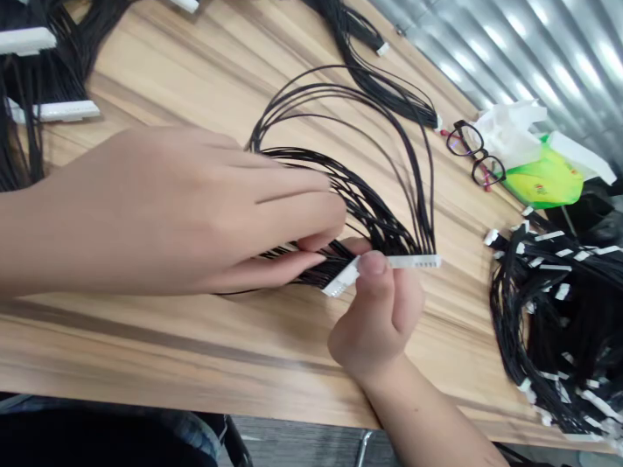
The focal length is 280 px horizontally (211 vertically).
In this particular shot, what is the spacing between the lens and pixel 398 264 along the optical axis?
141 mm

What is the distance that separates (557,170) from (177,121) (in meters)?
0.512

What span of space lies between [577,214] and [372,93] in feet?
1.554

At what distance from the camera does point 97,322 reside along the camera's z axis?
14.1 centimetres

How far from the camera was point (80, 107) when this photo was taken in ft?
0.509

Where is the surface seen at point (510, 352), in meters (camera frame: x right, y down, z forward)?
(0.254, 0.204, 0.362)

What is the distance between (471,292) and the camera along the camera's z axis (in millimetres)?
363

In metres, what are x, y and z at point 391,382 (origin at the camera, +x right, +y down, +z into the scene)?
(0.051, 0.125, 0.168)

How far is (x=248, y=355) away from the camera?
0.596ft

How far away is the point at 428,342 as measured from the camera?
0.291 meters

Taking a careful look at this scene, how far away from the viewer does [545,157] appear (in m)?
0.432

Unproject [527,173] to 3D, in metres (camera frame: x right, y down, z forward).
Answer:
(0.314, -0.113, 0.450)

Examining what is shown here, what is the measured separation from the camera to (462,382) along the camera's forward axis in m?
0.309

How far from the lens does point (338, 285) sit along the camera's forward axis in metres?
0.136

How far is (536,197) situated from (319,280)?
1.645 ft

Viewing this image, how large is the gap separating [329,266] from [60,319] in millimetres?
153
